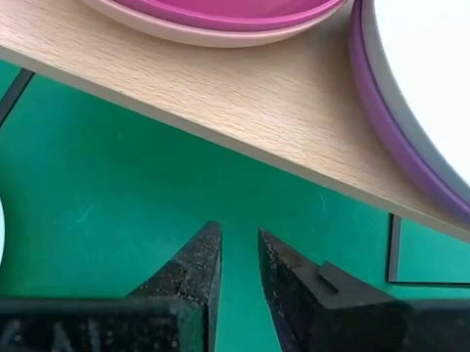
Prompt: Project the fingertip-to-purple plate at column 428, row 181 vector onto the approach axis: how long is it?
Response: 3.5 centimetres

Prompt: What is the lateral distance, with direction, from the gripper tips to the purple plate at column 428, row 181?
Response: 8.9 centimetres to the right

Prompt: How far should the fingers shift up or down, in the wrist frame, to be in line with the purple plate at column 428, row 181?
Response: 0.5 centimetres up

